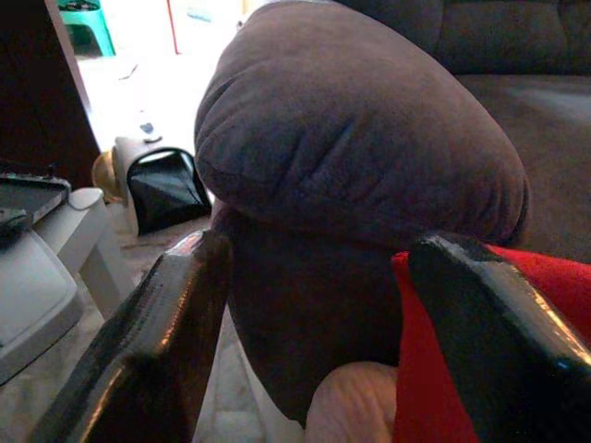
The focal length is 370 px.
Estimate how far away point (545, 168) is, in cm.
39.9
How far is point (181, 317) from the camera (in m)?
0.06
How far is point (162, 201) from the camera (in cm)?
97.2
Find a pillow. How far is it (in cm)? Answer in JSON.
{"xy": [335, 131], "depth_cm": 21.9}
